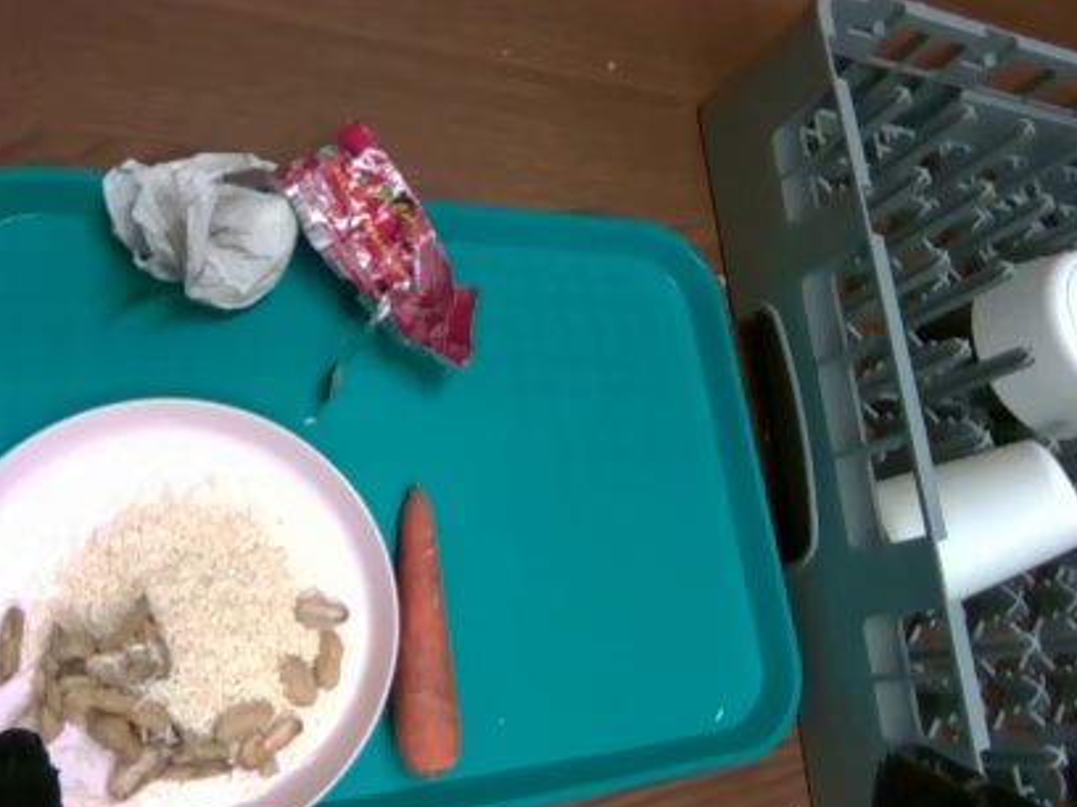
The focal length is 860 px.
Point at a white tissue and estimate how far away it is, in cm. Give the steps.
Location: (204, 230)
Opposite edges: (122, 241), (295, 224)
Size in the image = sqrt((295 - 122)**2 + (241 - 224)**2) = 174 px
True size ~ 7.6 cm
Distance from the camera = focal length * true size / size in the image = 860 * 7.6 / 174 = 37.6 cm
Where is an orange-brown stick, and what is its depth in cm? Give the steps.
Location: (426, 694)
Opposite edges: (426, 497), (426, 776)
Size in the image = 776 - 497 = 279 px
True size ~ 12.6 cm
Distance from the camera = focal length * true size / size in the image = 860 * 12.6 / 279 = 38.8 cm
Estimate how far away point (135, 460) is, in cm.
36.5
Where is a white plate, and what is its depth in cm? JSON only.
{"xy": [91, 462], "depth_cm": 35.6}
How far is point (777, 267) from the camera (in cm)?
50.0
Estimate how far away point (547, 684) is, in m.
0.420
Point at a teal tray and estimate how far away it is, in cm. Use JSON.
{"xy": [574, 447], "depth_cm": 46.1}
